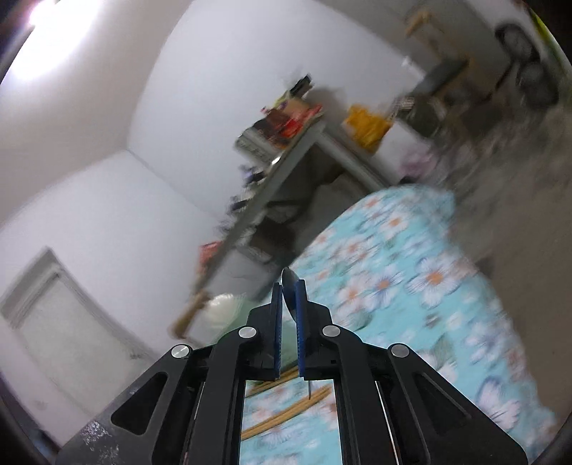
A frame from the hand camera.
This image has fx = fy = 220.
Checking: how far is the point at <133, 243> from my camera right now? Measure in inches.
Roughly 66.1 in from the viewpoint.
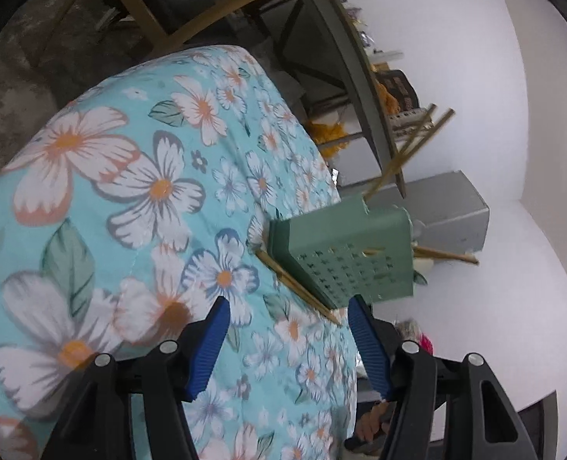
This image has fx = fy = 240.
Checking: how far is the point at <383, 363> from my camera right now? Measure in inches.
Roughly 2.8 in from the viewpoint.
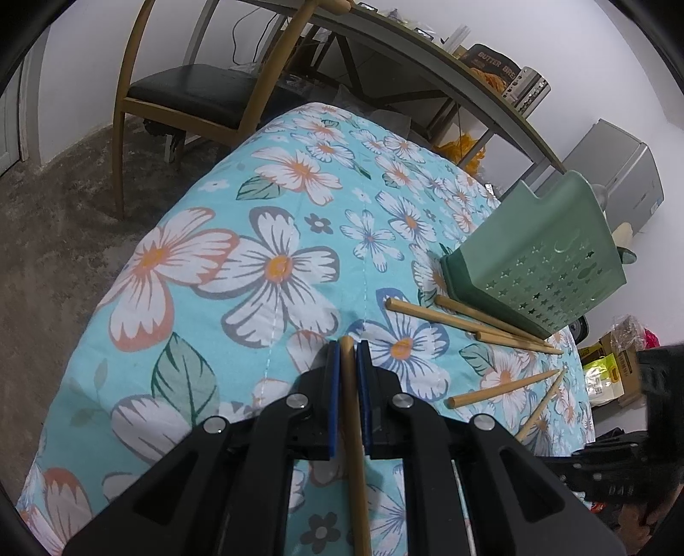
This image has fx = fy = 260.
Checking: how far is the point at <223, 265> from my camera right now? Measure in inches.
Roughly 4.1 in from the viewpoint.
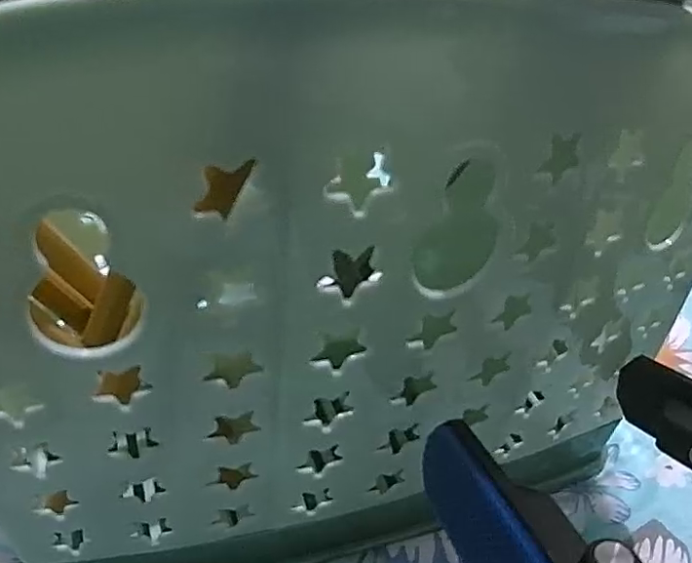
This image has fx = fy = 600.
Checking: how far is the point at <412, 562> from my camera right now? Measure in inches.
Roughly 5.9 in from the viewpoint.
